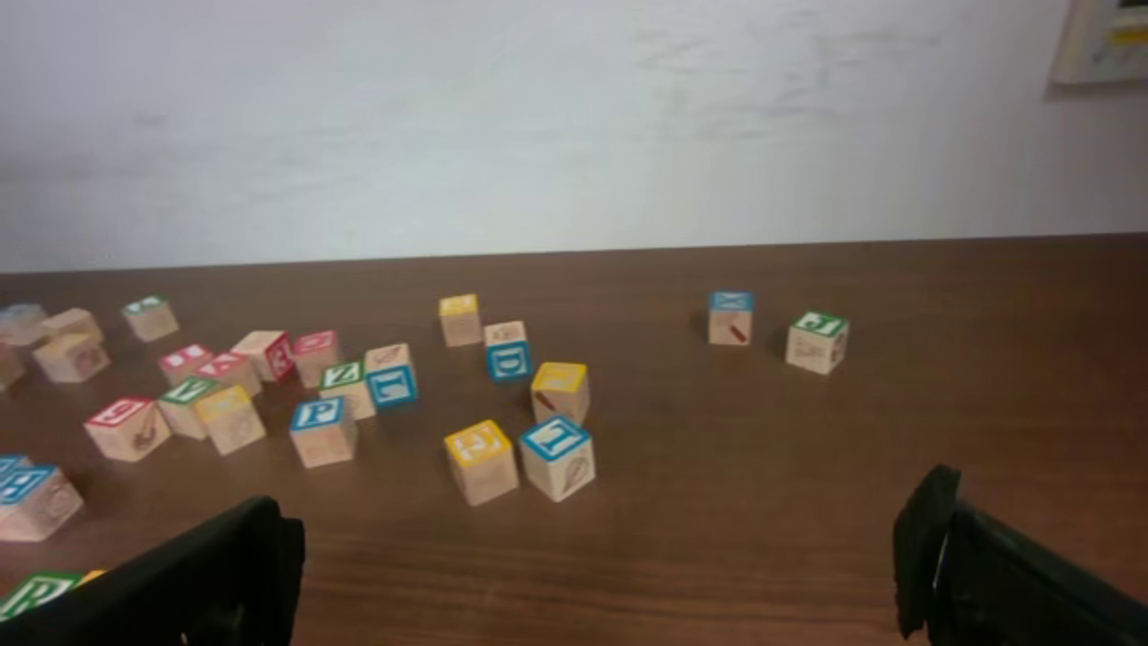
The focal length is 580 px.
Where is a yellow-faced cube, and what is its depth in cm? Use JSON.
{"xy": [479, 449], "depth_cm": 32.8}
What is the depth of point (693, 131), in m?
0.565
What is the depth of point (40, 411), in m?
0.461
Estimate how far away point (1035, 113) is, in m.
0.518
